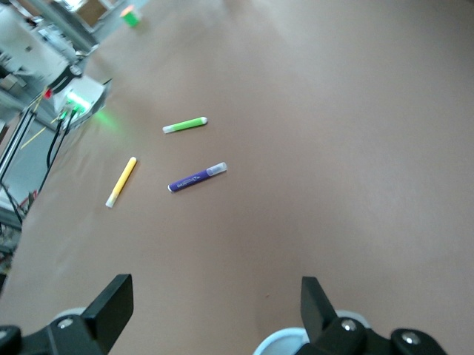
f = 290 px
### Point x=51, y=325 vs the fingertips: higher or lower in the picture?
In the picture, point x=51, y=325 appears lower than the fingertips.

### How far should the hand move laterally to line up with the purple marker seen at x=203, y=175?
Roughly 5.1 cm to the left.

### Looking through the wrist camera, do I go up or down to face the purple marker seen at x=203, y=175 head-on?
Go up to aim at the purple marker seen at x=203, y=175.

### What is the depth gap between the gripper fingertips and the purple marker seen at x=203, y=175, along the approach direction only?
Still 37.2 cm.

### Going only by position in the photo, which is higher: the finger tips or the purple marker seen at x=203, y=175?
In the photo, the purple marker seen at x=203, y=175 appears higher than the finger tips.

